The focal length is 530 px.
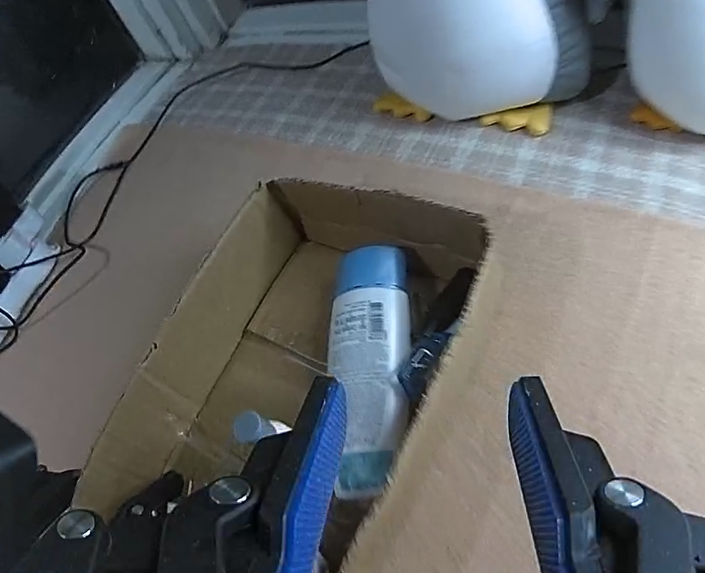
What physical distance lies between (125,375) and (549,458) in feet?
1.224

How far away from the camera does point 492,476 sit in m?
0.258

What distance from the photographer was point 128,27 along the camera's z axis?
0.601 meters

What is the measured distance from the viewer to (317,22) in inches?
21.78

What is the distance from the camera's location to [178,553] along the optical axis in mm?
68

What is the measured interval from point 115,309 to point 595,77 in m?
0.455

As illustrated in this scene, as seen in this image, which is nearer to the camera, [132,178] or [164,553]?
[164,553]

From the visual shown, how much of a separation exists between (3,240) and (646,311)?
578mm

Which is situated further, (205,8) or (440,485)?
(205,8)

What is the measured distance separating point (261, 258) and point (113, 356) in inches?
6.43

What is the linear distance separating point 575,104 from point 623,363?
220 mm

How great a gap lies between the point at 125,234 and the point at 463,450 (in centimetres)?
37.9

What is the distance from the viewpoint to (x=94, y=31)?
0.572 metres

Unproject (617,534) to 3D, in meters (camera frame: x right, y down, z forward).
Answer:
(0.039, 0.039, 0.067)

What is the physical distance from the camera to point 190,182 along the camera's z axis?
1.603 feet

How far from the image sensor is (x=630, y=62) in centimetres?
30.9

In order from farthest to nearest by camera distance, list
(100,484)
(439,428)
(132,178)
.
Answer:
(132,178) > (100,484) > (439,428)

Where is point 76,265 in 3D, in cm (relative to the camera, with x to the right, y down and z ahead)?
(-28.4, -1.7, 49.1)

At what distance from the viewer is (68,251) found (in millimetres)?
505

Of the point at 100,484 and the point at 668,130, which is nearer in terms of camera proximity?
the point at 100,484

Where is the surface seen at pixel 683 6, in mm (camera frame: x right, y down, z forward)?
(194, -169, 240)

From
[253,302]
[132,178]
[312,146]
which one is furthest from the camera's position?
[132,178]

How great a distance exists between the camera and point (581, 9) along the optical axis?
12.27 inches
